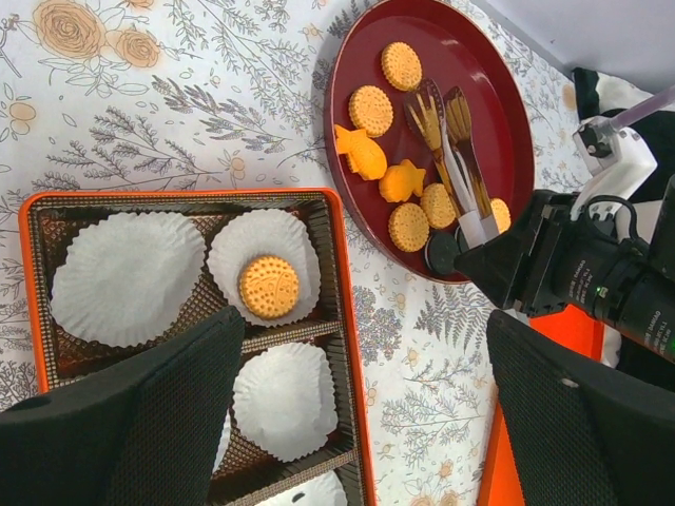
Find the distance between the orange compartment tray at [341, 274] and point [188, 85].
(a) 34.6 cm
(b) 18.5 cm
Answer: b
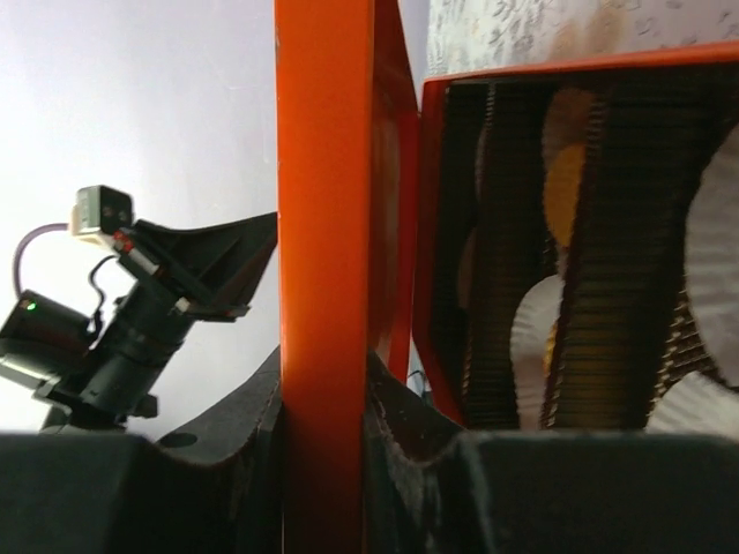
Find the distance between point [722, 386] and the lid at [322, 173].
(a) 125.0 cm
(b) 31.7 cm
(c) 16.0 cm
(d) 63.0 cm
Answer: c
